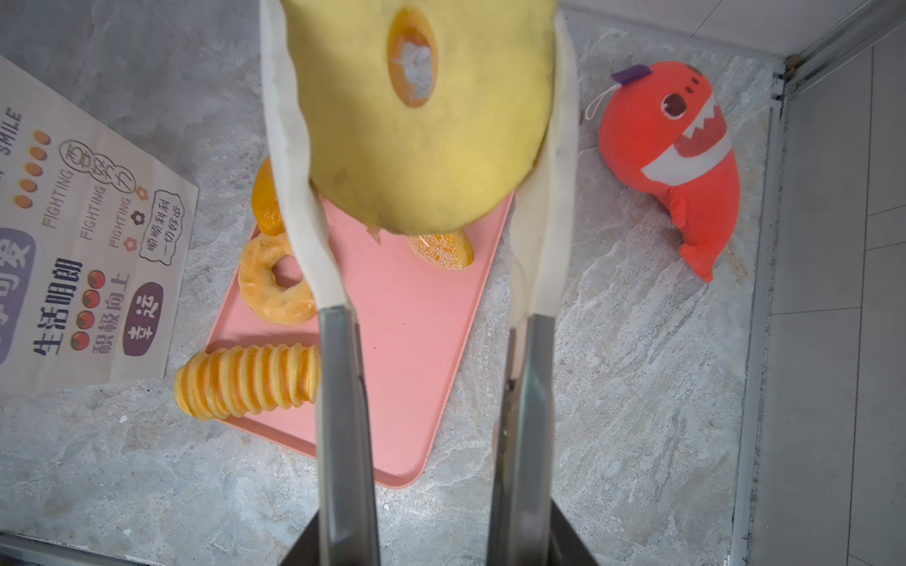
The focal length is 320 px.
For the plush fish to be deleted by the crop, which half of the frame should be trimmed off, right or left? Right
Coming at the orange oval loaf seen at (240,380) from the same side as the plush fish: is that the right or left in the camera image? Right
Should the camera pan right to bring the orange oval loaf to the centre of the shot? No
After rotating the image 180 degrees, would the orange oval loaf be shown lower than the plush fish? No
